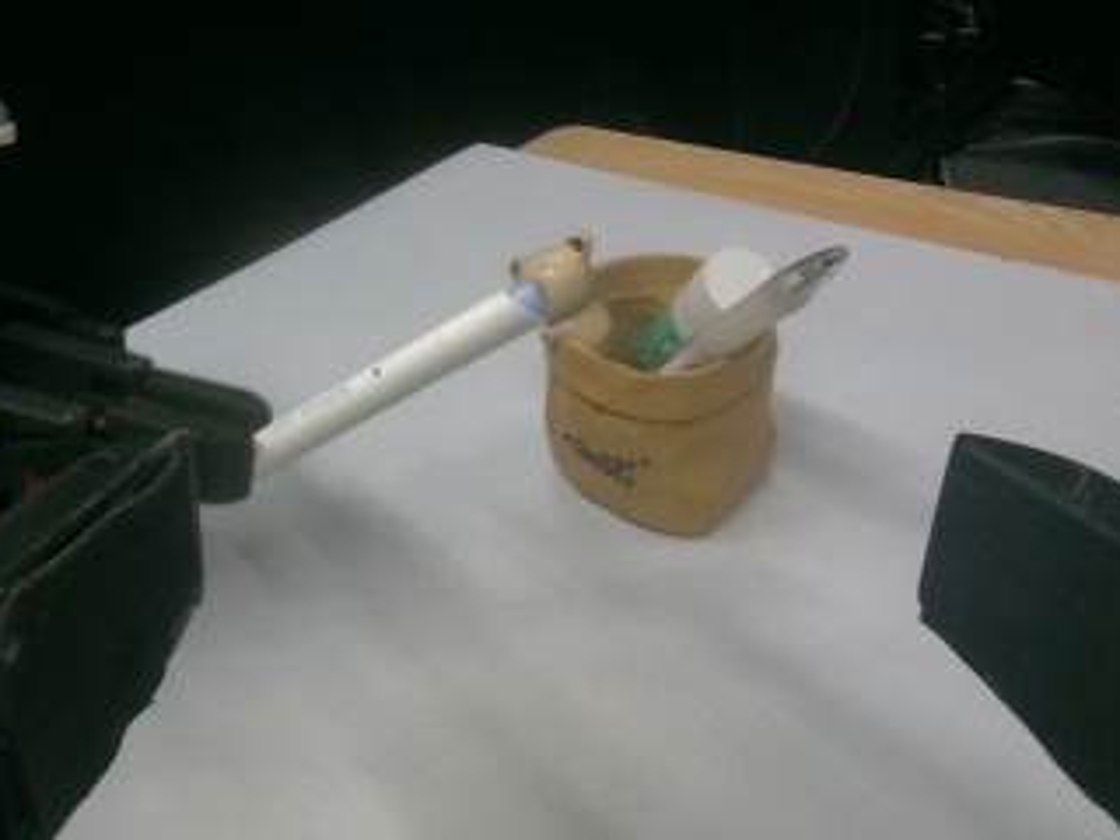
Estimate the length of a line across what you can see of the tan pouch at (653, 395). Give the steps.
Physical size ≈ 7.4 cm
Opposite edges: (547, 395), (768, 395)
Apparent size = 768 - 547 = 221 px
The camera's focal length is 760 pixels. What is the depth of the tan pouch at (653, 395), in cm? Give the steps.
Distance = focal length * physical size / apparent size = 760 * 7.4 / 221 = 25.4 cm
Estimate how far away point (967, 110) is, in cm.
165.6
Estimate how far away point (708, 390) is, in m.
0.232
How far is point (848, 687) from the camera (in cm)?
22.2
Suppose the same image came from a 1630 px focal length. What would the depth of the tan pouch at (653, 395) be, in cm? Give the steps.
Distance = focal length * physical size / apparent size = 1630 * 7.4 / 221 = 54.6 cm
